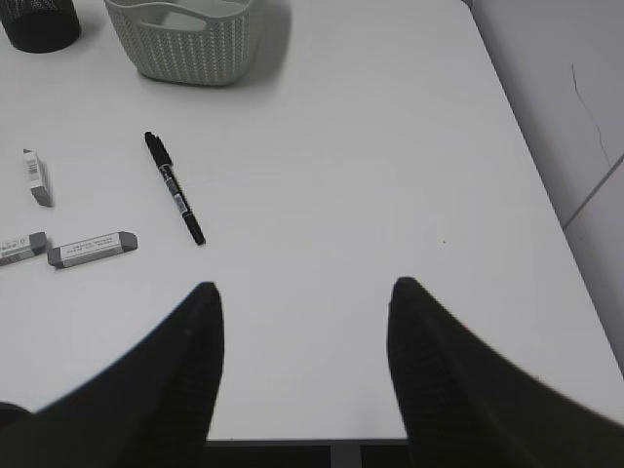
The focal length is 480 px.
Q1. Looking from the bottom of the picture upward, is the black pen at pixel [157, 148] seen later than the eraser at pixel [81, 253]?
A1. yes

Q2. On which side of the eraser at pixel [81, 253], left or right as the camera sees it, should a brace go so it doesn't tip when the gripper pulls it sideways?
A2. right

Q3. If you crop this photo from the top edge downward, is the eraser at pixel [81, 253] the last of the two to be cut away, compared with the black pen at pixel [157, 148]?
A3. yes

